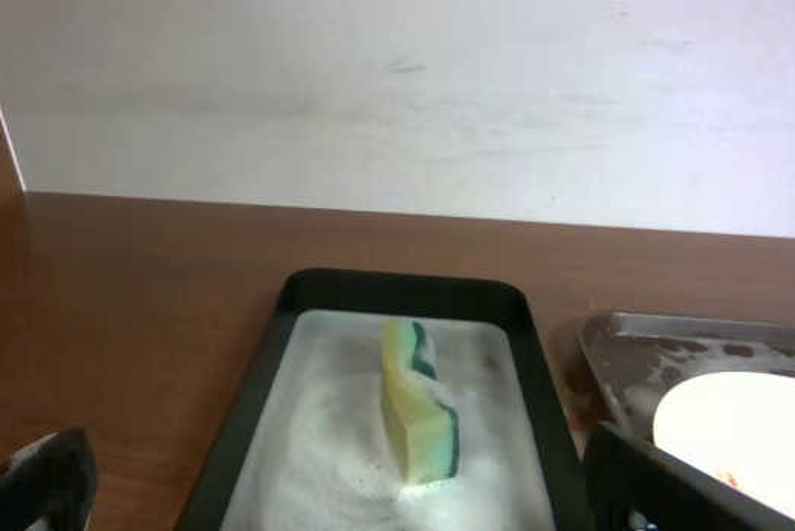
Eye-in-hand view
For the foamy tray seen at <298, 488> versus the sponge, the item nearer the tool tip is the sponge.
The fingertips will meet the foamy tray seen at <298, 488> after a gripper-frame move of 2.3 cm left, 15.5 cm down and 12.4 cm forward.
